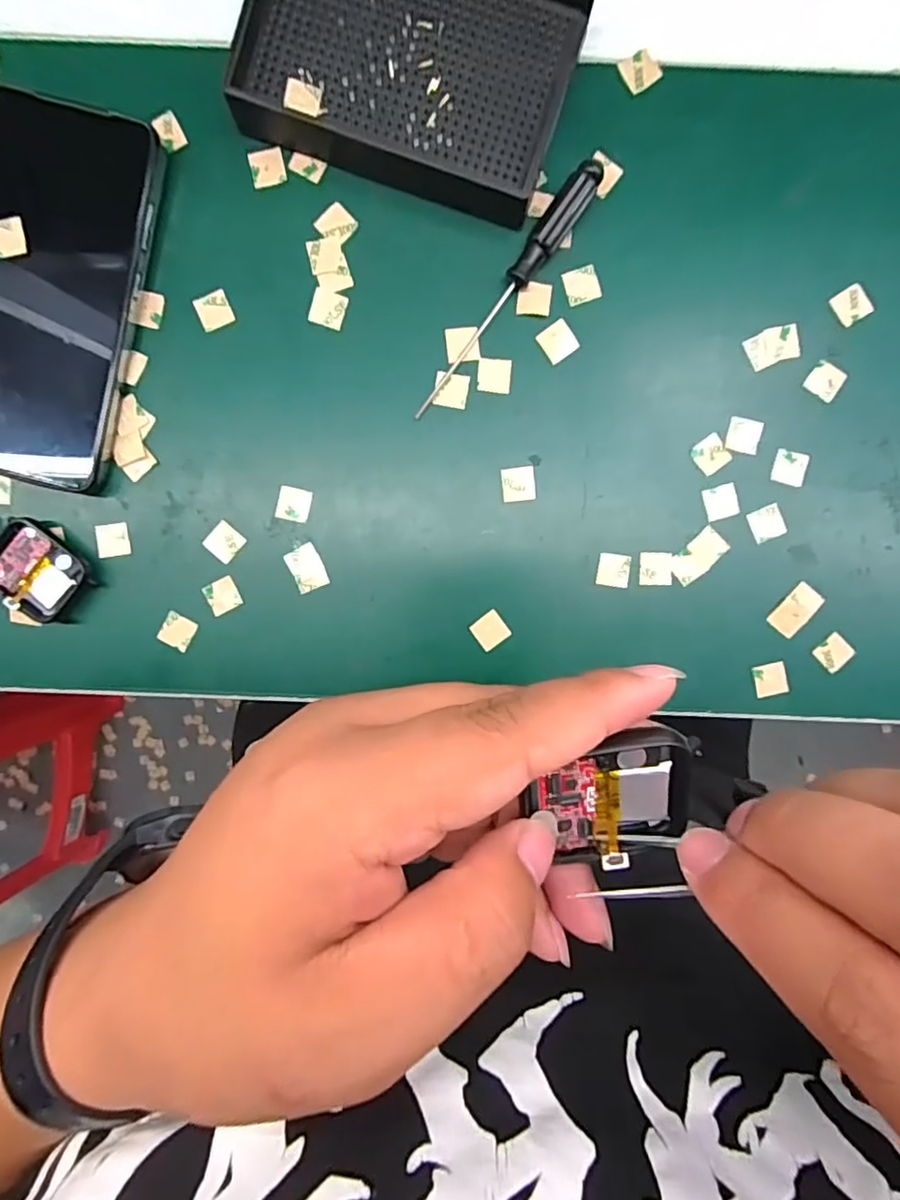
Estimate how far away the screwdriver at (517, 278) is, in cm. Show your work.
Opposite edges: (599, 160), (420, 419)
True span parallel to the image plane ≈ 14.3 cm
Span in the image = √((599 - 420)² + (419 - 160)²) = 315 px
Focal length ≈ 580 px
Depth = focal length · true span / span in the image = 580 · 14.3 / 315 = 26.3 cm
